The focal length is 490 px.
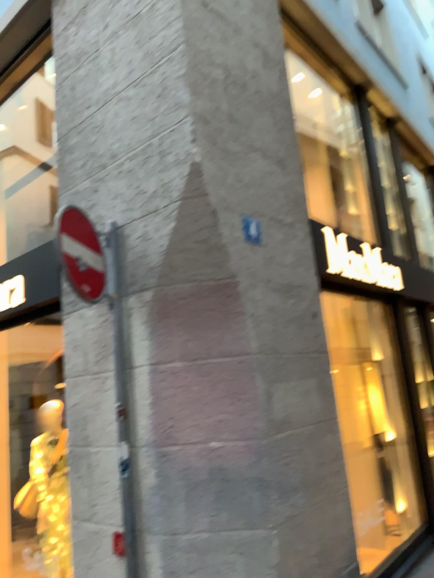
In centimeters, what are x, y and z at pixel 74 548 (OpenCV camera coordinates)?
(-87, 164, 299)

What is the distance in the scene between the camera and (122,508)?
8.95 ft

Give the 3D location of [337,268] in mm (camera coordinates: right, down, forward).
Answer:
(1019, -119, 4105)

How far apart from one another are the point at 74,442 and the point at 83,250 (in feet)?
4.17

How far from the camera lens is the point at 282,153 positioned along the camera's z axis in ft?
11.9

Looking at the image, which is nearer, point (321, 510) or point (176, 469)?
point (176, 469)

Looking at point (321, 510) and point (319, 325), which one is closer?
point (321, 510)

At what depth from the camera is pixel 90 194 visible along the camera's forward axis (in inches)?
128

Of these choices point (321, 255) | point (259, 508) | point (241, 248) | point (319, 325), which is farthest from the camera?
point (321, 255)

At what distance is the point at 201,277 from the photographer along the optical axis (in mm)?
2727

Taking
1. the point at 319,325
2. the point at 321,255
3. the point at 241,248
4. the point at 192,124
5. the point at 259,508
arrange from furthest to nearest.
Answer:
1. the point at 321,255
2. the point at 319,325
3. the point at 241,248
4. the point at 192,124
5. the point at 259,508

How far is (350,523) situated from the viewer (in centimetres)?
336

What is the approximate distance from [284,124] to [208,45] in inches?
37.0

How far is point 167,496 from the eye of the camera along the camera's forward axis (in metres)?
2.60

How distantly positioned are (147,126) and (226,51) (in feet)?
2.81

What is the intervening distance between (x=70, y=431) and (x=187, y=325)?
3.75ft

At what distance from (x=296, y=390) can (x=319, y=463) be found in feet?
1.59

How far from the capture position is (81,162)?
3.37 m

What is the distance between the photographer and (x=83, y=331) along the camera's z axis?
10.3ft

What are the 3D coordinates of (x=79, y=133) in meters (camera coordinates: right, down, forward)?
(-0.96, -1.05, 3.41)

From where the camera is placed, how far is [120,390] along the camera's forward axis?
2.84 metres

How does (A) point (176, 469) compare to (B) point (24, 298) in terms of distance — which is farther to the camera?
(B) point (24, 298)

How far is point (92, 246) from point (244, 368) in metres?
1.12
